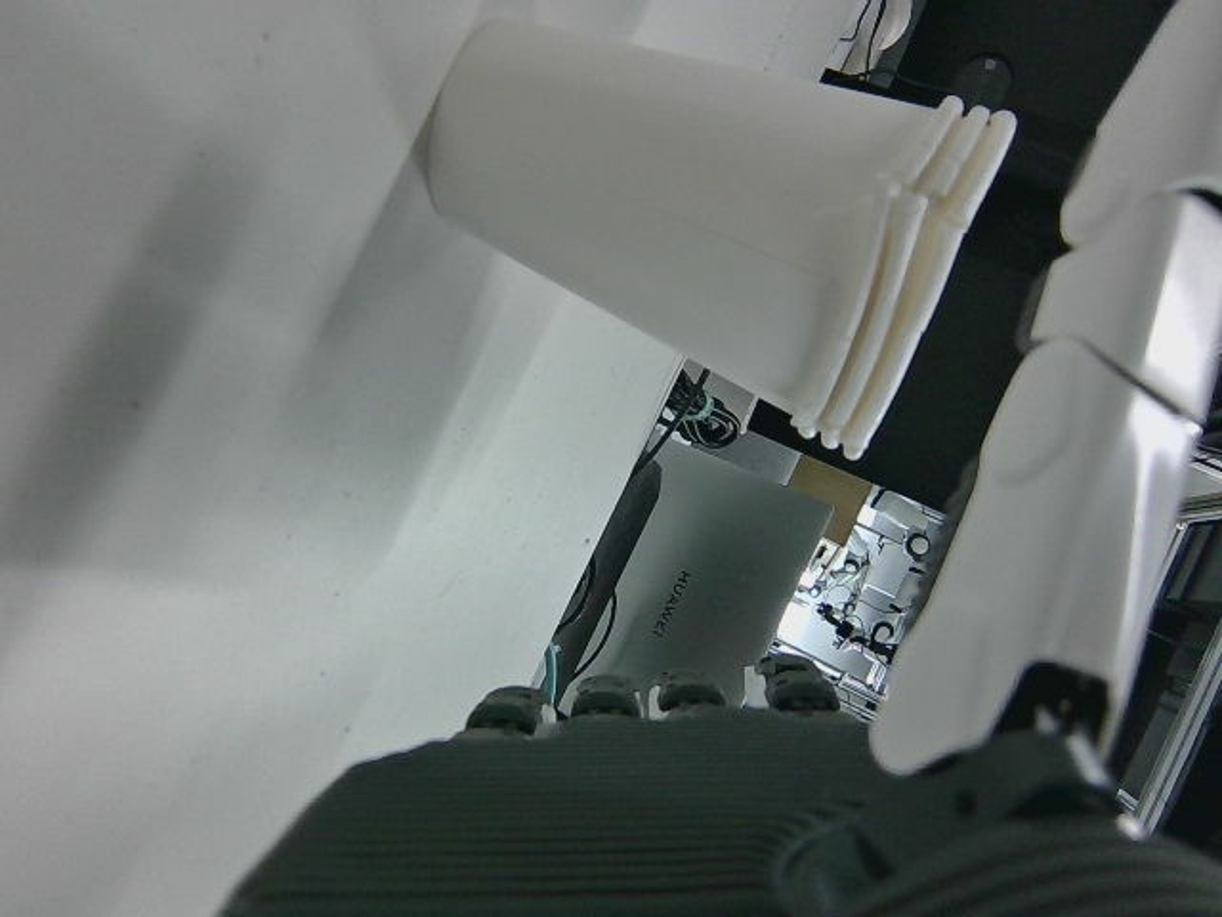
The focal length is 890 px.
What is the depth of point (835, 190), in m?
0.169
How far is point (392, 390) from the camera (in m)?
0.240
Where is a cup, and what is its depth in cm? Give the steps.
Location: (669, 209)
Opposite edges: (452, 68), (940, 291)
Size in the image = √((940 - 452)² + (291 - 68)²) = 537 px
True size ≈ 11.8 cm
Distance = focal length · true size / size in the image = 890 · 11.8 / 537 = 19.6 cm
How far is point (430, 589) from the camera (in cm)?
32.9
